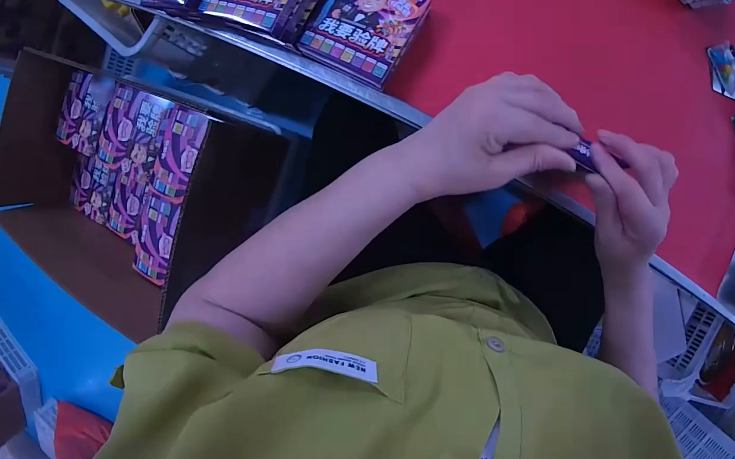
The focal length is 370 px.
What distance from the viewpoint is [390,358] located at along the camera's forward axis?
0.189m

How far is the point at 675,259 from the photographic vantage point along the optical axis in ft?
1.089

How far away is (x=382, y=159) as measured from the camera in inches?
10.41

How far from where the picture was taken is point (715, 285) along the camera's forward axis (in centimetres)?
32.0

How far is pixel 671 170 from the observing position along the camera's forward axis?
20.6cm

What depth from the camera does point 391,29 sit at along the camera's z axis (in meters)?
0.278

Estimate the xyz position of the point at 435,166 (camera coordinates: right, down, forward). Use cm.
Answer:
(4.4, -4.1, 23.4)

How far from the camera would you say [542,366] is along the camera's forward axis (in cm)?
19.9

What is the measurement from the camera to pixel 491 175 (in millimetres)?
225

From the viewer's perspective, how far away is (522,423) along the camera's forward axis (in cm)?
17.3

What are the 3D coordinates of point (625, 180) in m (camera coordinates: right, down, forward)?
(0.181, -0.033, 0.211)

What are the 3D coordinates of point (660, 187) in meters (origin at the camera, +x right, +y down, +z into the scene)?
(0.213, -0.029, 0.204)
